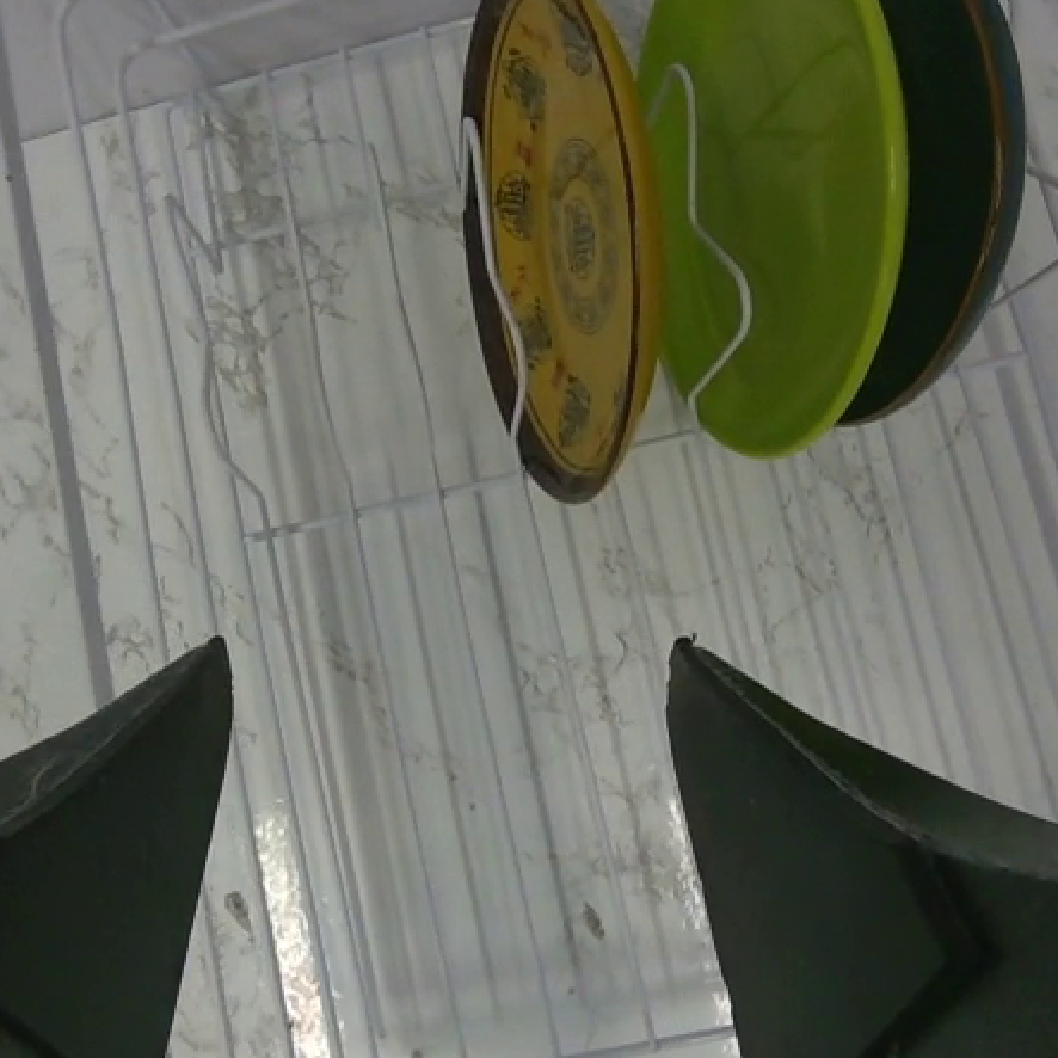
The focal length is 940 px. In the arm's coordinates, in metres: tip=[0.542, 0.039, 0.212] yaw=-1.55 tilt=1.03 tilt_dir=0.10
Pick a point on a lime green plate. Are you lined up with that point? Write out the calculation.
Lime green plate: at (786, 204)
Spot straight below the gripper: (522, 681)
Offset right in the picture ~ 0.076 m
Offset up in the picture ~ 0.117 m
Picture right, in the arm's axes = (cos(yaw), sin(yaw)) = (cos(-1.55), sin(-1.55)) = (0.021, -1.000)
Picture up, in the arm's axes = (-sin(yaw), cos(yaw)) = (1.000, 0.021)
Move = offset right * picture right + offset up * picture up = 0.076 * (0.021, -1.000) + 0.117 * (1.000, 0.021) = (0.119, -0.074) m
Goal = tip + move = (0.542, 0.039) + (0.119, -0.074) = (0.661, -0.035) m
Distance to move = sqrt(0.119**2 + (-0.074)**2) = 0.140 m
Lined up (within 0.02 m)? 0.140 >= 0.02, so no
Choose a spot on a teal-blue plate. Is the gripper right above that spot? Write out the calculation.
Teal-blue plate: at (956, 204)
Spot straight below the gripper: (522, 681)
Offset right in the picture ~ 0.110 m
Offset up in the picture ~ 0.106 m
Picture right, in the arm's axes = (cos(yaw), sin(yaw)) = (cos(-1.55), sin(-1.55)) = (0.021, -1.000)
Picture up, in the arm's axes = (-sin(yaw), cos(yaw)) = (1.000, 0.021)
Move = offset right * picture right + offset up * picture up = 0.110 * (0.021, -1.000) + 0.106 * (1.000, 0.021) = (0.108, -0.108) m
Goal = tip + move = (0.542, 0.039) + (0.108, -0.108) = (0.650, -0.069) m
Distance to move = sqrt(0.108**2 + (-0.108)**2) = 0.153 m
Lined up (within 0.02 m)? 0.153 >= 0.02, so no
